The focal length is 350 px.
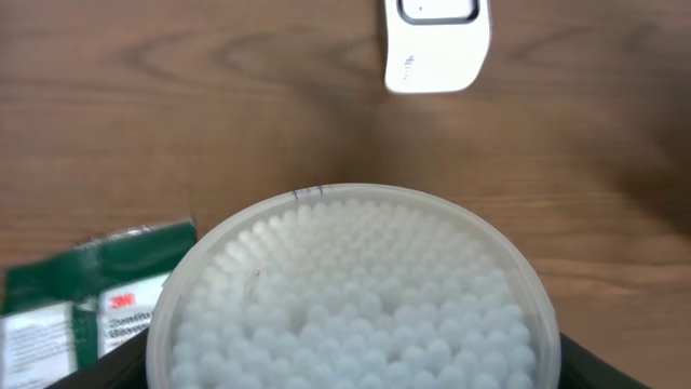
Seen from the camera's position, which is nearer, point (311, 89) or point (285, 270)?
point (285, 270)

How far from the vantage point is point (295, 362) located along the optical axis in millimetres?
65

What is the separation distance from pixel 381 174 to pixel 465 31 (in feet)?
0.46

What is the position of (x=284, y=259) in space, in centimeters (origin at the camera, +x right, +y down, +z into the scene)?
(-1.5, 1.5, 8.1)

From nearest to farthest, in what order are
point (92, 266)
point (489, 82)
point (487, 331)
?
point (487, 331)
point (92, 266)
point (489, 82)

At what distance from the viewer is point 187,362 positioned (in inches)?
2.56

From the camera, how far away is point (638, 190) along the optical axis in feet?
1.04

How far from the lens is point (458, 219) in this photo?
8.8 centimetres

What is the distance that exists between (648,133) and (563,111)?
0.279ft

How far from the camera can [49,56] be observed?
0.34 m

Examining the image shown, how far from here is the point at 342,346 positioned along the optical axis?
0.218ft

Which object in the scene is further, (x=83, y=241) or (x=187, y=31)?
(x=187, y=31)

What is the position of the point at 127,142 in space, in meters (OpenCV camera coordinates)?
(-0.194, -0.047, 0.307)

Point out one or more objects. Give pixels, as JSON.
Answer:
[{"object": "round clear swab tub", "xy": [356, 286]}]

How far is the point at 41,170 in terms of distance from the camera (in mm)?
293

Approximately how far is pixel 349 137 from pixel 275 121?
6.9cm

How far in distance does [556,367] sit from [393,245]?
0.128 feet

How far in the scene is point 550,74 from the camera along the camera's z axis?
362mm
